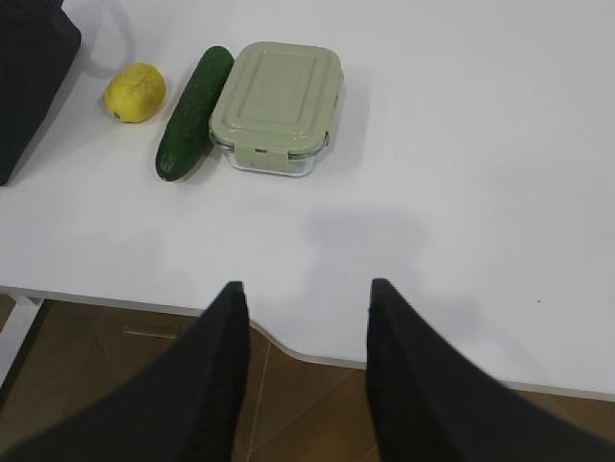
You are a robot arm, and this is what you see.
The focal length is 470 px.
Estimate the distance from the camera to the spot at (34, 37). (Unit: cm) About 44.3 centimetres.
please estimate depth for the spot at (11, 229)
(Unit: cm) The spot at (11, 229) sits about 41.2 centimetres away.
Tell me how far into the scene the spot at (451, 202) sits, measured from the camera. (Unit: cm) About 42.2 centimetres.
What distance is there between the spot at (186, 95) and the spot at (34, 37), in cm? About 14.9 centimetres, straight-line.
